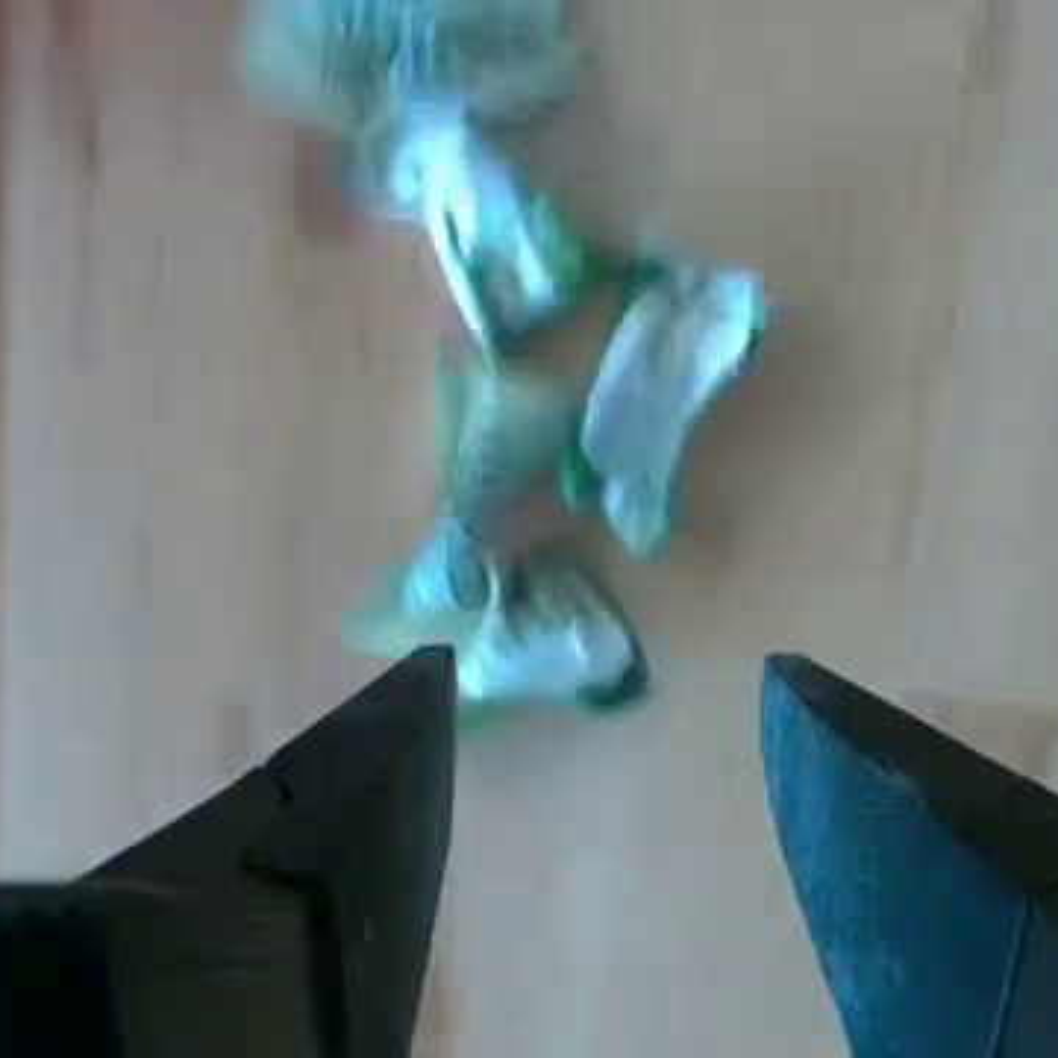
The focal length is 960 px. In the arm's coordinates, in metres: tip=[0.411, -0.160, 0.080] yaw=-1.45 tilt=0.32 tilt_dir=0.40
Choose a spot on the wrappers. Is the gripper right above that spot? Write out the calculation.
Wrappers: pixel (545, 442)
Where the gripper would land: (625, 624)
Error right in the image ≈ -0.014 m
Error up in the image ≈ 0.033 m
Image right, in the arm's axes = (cos(yaw), sin(yaw)) = (cos(-1.45), sin(-1.45)) = (0.121, -0.993)
Image up, in the arm's axes = (-sin(yaw), cos(yaw)) = (0.993, 0.121)
Move = error right × image right + error up × image up = -0.014 × (0.121, -0.993) + 0.033 × (0.993, 0.121) = (0.031, 0.018) m
Target = tip + move = (0.411, -0.160) + (0.031, 0.018) = (0.442, -0.142) m
Distance to move = √(0.031² + 0.018²) = 0.036 m
Lined up (within 0.02 m)? 0.036 ≥ 0.02, so no
